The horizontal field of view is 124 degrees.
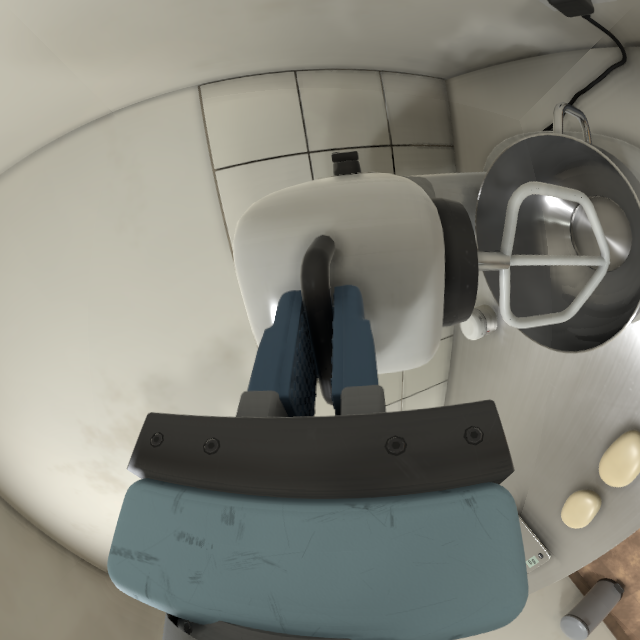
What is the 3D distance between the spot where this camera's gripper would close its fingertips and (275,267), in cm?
3.6

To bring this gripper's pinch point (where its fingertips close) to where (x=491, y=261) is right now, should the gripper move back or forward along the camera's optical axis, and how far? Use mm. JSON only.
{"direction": "forward", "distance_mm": 45}

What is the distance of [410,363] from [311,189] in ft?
0.37

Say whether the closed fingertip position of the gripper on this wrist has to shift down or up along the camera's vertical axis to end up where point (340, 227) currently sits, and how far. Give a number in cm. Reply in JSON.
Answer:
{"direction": "up", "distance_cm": 4.2}

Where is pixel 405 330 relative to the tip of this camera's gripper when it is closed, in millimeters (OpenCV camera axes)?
(41, 5, 14)

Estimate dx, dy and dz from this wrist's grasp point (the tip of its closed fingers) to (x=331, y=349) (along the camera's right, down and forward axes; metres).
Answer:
(0.002, 0.011, -0.014)

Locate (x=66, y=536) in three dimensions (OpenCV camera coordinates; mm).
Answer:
(-1018, 870, 633)

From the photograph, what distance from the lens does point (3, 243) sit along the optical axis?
29.7 centimetres

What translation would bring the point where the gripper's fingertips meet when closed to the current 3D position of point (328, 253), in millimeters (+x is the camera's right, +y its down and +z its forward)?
(1, -27, -18)

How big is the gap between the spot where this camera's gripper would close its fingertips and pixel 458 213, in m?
0.10

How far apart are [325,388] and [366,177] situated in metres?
0.13

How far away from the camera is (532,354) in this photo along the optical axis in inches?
17.43

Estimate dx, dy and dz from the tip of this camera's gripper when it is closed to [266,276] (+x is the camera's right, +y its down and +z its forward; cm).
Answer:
(-2.9, -2.2, 1.2)

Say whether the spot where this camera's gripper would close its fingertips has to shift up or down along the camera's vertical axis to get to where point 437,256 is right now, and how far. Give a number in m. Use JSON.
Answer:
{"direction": "up", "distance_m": 0.031}

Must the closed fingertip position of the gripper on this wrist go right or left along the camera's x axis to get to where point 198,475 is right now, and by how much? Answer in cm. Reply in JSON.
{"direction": "left", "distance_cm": 3.1}

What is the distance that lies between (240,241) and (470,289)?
12.9 cm

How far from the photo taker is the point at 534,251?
0.30m

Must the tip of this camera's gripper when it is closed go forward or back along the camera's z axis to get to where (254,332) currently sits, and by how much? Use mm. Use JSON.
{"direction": "forward", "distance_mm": 41}

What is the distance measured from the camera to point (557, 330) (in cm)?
24.8

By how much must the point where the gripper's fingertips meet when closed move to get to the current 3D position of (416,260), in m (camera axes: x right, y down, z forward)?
(0.042, -0.028, -0.003)
